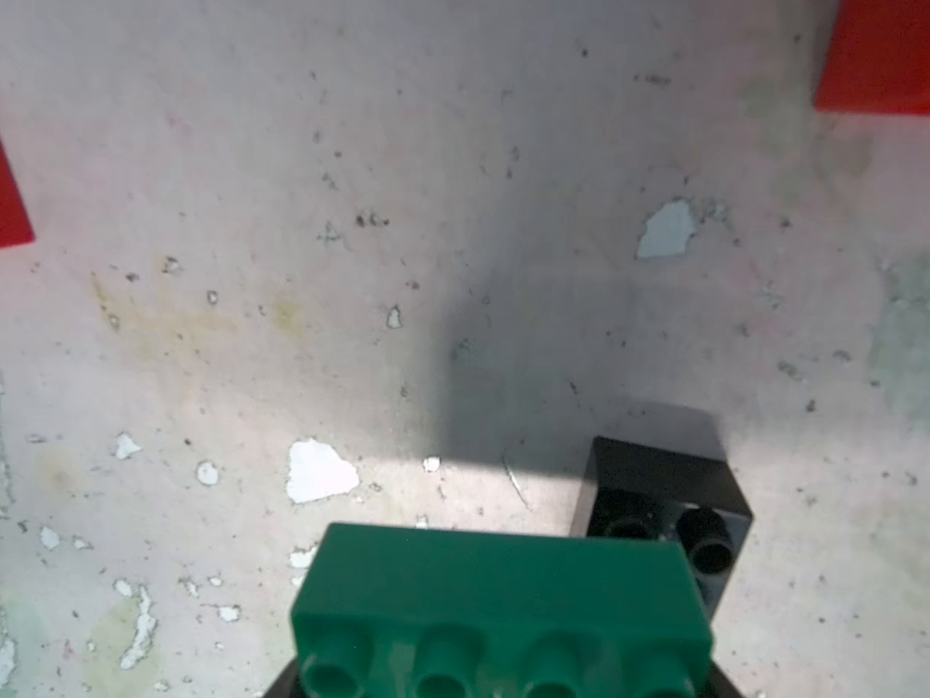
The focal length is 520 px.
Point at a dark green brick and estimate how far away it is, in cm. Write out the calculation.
Position in the image: (527, 650)
Edges: (296, 641), (708, 670)
Size in pixels = √((708 - 296)² + (670 - 641)²) = 413 px
Physical size ≈ 6.2 cm
Distance = focal length · physical size / size in pixels = 520 · 6.2 / 413 = 7.8 cm
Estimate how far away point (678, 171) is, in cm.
10.1
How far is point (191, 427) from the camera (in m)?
0.14
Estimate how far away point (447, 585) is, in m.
0.08
